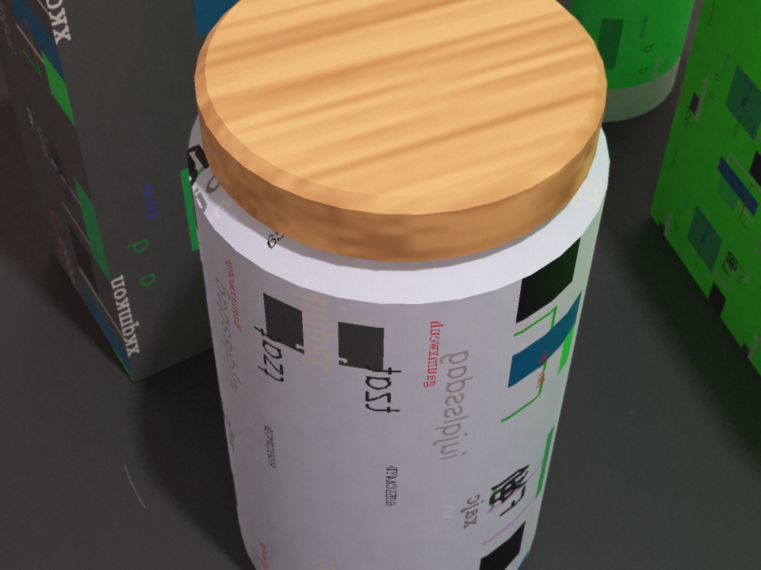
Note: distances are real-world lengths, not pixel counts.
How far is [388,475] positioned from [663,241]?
18.6cm

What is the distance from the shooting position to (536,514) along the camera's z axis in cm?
29.8

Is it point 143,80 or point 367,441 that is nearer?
point 367,441

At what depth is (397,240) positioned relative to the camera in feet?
0.645

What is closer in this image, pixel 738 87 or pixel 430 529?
pixel 430 529

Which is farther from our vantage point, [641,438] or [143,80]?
[641,438]

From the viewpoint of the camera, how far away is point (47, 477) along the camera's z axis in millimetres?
333

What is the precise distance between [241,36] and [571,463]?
0.171m

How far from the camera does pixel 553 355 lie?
238 mm

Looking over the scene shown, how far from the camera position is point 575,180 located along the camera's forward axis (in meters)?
0.207

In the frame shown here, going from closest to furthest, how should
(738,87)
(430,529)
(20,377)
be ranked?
(430,529), (738,87), (20,377)

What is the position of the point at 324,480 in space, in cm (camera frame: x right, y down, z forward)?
(-1.1, 4.0, 24.9)

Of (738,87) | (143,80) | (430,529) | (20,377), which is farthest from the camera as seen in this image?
(20,377)

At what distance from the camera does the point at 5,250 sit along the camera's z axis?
1.279ft

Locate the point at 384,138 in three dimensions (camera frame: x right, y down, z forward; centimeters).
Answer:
(0.1, -2.4, 20.1)

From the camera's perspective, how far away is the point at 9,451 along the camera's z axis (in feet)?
1.112

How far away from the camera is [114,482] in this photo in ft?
1.091

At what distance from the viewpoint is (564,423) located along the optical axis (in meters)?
0.347

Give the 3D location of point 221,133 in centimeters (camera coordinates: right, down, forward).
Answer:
(-2.7, -2.5, 20.3)

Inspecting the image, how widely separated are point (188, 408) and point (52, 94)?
0.103m

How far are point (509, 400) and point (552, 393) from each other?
19mm

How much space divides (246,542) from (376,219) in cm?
14.0

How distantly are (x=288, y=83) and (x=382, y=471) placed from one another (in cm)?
8.0
